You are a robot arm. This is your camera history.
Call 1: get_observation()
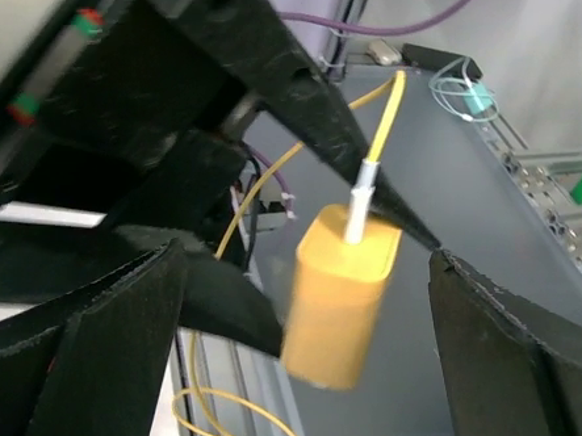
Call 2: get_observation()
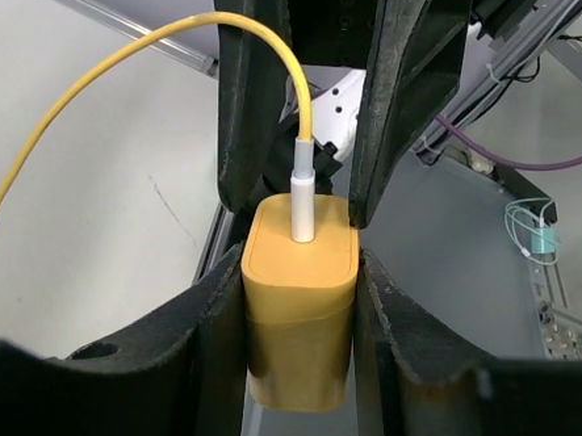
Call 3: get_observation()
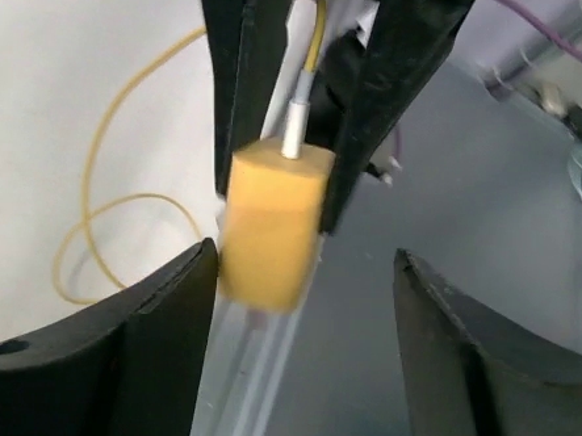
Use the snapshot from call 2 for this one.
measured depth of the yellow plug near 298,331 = 121 mm
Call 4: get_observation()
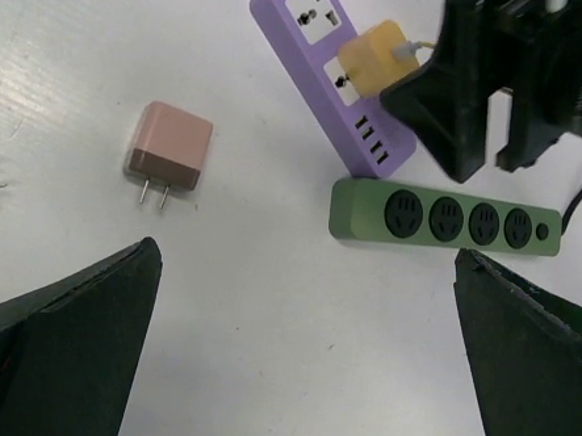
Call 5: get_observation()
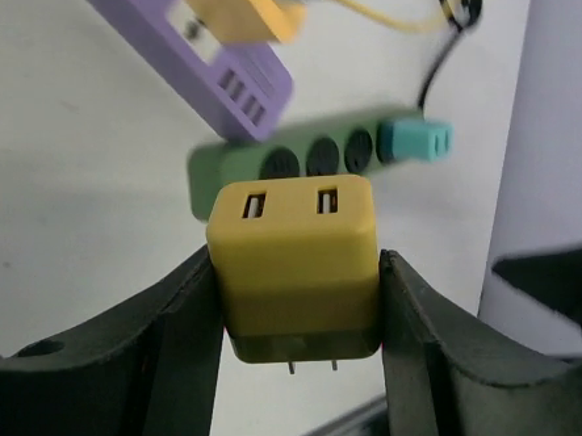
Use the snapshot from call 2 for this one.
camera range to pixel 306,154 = 123 mm
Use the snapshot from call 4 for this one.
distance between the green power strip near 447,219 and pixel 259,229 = 154 mm
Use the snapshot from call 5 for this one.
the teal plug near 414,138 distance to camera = 384 mm
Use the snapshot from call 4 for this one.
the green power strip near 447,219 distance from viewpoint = 408 mm
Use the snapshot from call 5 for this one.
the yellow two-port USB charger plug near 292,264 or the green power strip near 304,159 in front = the yellow two-port USB charger plug
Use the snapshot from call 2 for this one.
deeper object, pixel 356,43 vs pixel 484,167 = pixel 484,167
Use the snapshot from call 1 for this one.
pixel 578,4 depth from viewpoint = 1032 mm
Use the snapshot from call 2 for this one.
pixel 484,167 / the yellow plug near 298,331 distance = 893 mm
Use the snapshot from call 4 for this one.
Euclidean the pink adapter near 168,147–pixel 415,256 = 230 mm
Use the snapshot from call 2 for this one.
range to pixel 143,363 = 65 mm
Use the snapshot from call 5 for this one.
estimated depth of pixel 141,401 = 76 mm
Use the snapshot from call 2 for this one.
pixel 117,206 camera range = 559 mm
